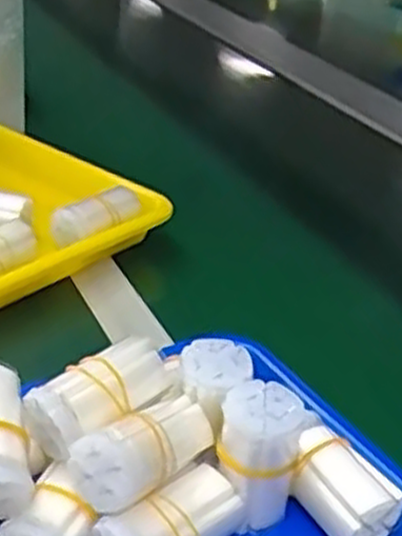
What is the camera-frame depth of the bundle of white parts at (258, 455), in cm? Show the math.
Edges: (289, 389), (248, 528)
Actual size across the view: about 7.1 cm
Size in pixels = sqrt((289 - 248)^2 + (528 - 389)^2) = 145 px
Focal length: about 820 px
Distance from the camera = focal length * actual size / size in pixels = 820 * 7.1 / 145 = 40.2 cm
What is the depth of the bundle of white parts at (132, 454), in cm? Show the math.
Edges: (76, 488), (206, 416)
Actual size across the view: about 7.0 cm
Size in pixels = sqrt((206 - 76)^2 + (488 - 416)^2) = 149 px
Distance from the camera = focal length * actual size / size in pixels = 820 * 7.0 / 149 = 38.5 cm
